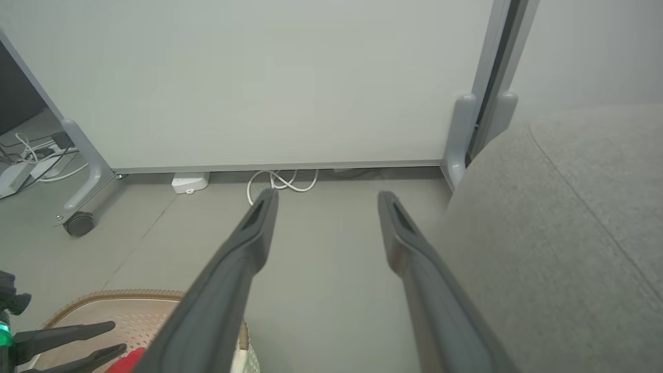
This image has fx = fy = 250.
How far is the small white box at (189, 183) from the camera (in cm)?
67.6
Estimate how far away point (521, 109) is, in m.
0.518
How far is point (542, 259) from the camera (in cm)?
16.7
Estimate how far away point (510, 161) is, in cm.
23.0
